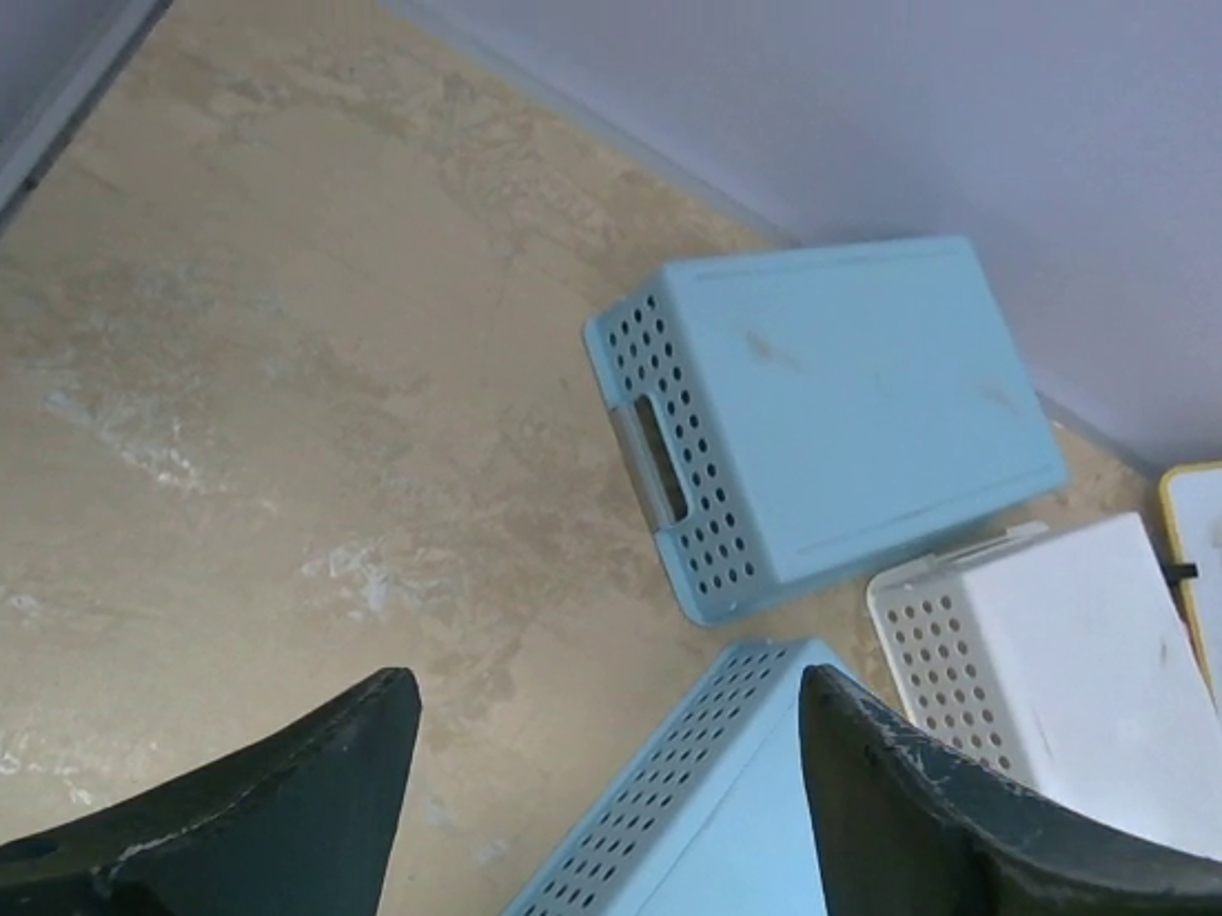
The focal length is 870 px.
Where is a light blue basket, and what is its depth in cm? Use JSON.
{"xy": [828, 411], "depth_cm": 50.3}
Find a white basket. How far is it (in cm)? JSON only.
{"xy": [1039, 653], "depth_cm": 53.2}
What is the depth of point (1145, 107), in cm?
51.5
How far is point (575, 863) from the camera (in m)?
0.432
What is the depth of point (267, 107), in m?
0.484
